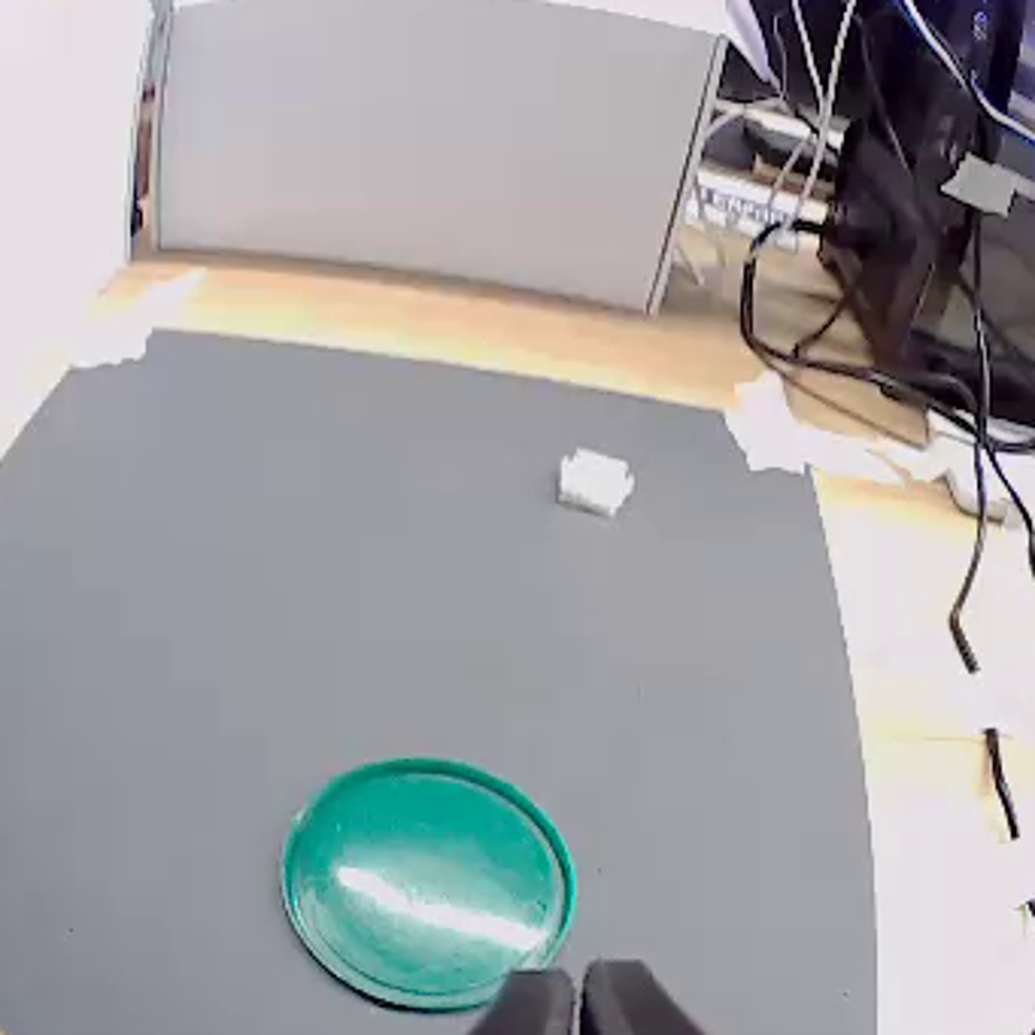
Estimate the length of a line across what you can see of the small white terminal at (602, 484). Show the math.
Physical size ≈ 3.3 cm
Edges: (556, 473), (633, 492)
Apparent size = √((633 − 556)² + (492 − 473)²) = 79 px
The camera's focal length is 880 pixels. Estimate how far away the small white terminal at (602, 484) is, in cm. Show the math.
Distance = focal length × physical size / apparent size = 880 × 3.3 / 79 = 36.8 cm
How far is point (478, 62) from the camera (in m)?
0.396
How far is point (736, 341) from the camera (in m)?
0.496
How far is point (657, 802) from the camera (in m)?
0.262
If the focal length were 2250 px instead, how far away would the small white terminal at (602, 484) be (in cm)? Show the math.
Distance = focal length × physical size / apparent size = 2250 × 3.3 / 79 = 94.0 cm
